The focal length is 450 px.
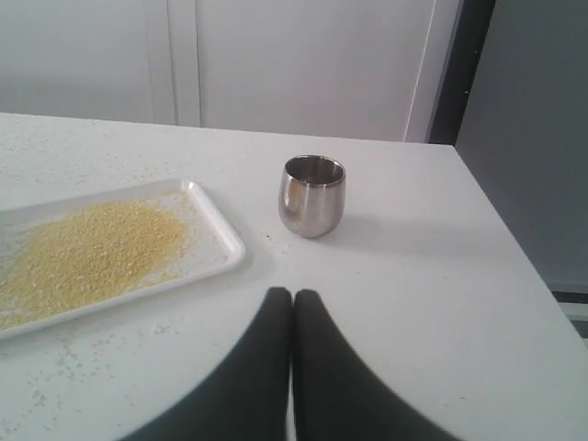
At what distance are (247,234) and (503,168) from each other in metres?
0.777

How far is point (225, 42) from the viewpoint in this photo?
0.931 m

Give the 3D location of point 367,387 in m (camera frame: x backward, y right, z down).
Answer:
(-0.071, 0.012, 0.029)

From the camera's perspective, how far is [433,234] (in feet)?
1.742

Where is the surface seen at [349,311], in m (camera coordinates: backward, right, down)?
(-0.418, 0.052, 0.101)

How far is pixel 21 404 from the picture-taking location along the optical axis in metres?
0.327

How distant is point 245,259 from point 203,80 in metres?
0.613

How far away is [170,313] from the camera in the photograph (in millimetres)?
407

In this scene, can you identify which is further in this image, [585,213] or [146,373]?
[585,213]

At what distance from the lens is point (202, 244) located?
49.2 centimetres

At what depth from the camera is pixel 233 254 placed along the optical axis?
47.6 centimetres

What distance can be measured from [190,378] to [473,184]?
1.543 feet

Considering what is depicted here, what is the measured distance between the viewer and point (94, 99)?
102.6 centimetres

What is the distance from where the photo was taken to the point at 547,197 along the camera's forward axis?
1.096 metres

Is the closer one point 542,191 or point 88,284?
point 88,284

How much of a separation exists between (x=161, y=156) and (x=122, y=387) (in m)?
0.394

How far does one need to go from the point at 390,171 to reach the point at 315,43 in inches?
15.23

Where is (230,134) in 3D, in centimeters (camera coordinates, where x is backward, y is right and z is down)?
(-75.2, -10.4, -11.3)

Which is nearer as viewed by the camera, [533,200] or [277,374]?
[277,374]

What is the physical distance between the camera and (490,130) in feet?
3.303

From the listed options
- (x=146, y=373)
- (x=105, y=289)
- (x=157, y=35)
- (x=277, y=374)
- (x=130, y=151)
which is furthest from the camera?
(x=157, y=35)

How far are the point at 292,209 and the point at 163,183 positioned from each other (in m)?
0.197

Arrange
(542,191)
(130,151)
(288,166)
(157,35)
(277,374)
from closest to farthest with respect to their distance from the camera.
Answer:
1. (277,374)
2. (288,166)
3. (130,151)
4. (157,35)
5. (542,191)
